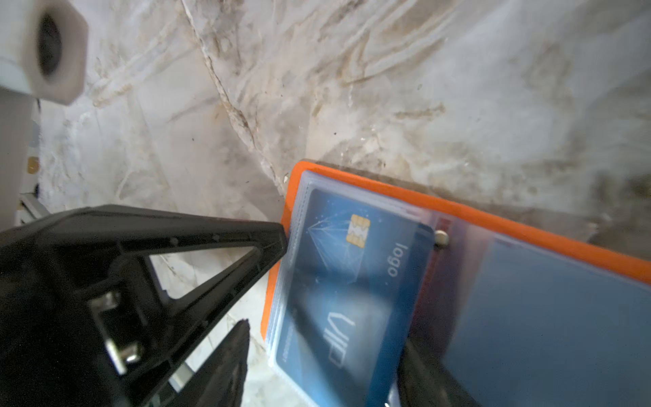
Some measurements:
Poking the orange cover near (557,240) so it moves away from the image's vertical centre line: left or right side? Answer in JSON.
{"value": "left"}

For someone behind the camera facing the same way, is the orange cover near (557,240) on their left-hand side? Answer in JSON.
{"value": "no"}

